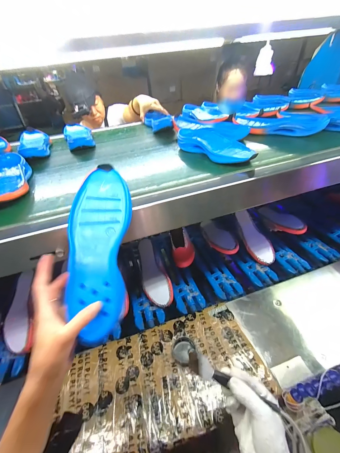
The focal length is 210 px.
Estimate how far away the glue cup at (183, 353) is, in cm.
52.9
